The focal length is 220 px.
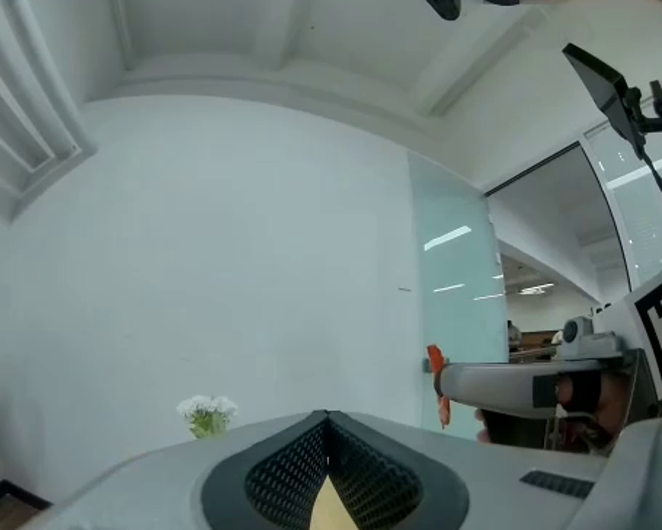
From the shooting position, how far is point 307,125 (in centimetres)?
133.0

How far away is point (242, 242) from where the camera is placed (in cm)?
96.9

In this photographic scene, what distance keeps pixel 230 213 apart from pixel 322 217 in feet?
1.48

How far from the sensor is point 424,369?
0.96 m

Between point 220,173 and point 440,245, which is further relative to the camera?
point 440,245

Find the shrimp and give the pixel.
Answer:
(435,370)

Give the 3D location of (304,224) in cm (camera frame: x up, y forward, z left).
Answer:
(20.1, 109.9, 12.9)

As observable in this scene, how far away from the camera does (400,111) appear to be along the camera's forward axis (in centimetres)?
200.0

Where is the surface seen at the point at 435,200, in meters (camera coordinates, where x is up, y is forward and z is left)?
(0.448, 1.402, -0.693)

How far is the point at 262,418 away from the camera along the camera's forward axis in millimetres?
753

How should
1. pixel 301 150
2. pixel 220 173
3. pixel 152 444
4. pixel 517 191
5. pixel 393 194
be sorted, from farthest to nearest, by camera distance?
1. pixel 517 191
2. pixel 393 194
3. pixel 301 150
4. pixel 220 173
5. pixel 152 444

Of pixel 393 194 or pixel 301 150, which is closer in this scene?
pixel 301 150

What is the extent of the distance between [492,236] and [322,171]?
137.8 cm

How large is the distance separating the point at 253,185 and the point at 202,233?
0.35 metres

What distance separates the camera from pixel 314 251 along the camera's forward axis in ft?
3.52

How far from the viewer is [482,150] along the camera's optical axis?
5.854ft

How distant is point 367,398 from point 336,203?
102.4 centimetres

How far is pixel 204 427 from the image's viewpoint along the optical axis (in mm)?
358
